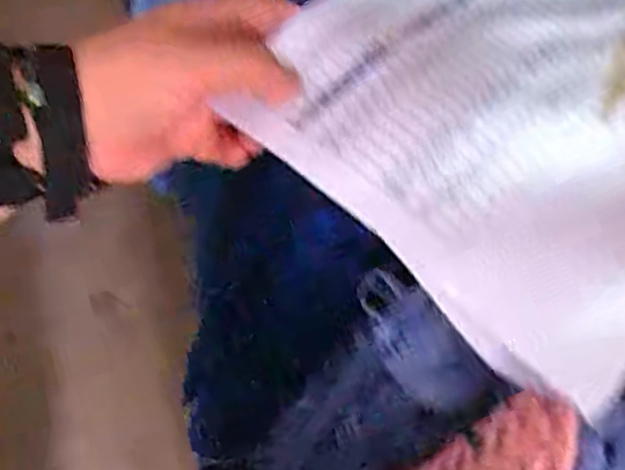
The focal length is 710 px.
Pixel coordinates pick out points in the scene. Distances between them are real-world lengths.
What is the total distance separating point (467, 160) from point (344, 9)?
0.328ft

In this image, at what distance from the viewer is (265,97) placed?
331mm

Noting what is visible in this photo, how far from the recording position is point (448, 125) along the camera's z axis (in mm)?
334

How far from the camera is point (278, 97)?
1.095ft

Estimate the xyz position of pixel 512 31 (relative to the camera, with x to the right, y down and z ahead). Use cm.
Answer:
(9.7, -10.2, 38.6)

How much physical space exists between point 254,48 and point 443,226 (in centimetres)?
11.8

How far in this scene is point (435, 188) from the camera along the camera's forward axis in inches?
12.50

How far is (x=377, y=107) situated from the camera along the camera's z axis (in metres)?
0.33

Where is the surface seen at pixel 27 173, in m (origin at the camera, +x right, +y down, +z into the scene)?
(-0.132, -0.029, 0.310)

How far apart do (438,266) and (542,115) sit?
0.319 feet

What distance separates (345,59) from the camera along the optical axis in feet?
1.15

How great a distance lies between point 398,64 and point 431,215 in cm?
8.0

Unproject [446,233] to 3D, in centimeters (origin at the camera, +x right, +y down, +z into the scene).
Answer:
(5.3, -0.1, 31.2)

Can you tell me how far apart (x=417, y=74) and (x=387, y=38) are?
2.5cm

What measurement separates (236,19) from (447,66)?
10.3 centimetres

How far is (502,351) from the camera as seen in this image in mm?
303

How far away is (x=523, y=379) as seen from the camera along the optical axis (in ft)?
0.99

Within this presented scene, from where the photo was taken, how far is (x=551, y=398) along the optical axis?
0.30 m
